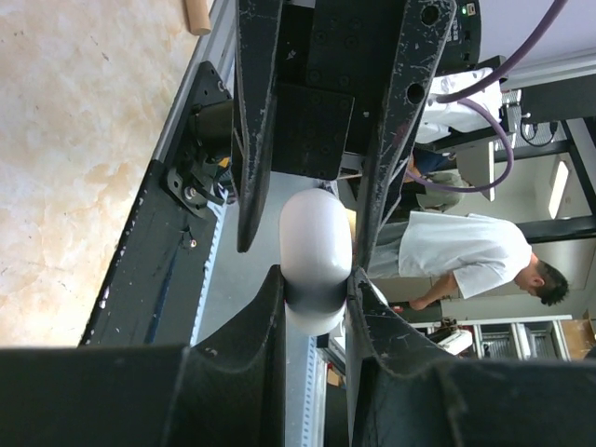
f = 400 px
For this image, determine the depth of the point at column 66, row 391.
3.2 cm

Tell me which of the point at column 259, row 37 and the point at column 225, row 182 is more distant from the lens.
the point at column 225, row 182

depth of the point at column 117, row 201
35.0 cm

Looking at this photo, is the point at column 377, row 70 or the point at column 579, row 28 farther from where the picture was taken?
the point at column 579, row 28

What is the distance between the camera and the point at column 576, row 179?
411.5 cm

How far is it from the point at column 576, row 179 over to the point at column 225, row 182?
476.0 cm

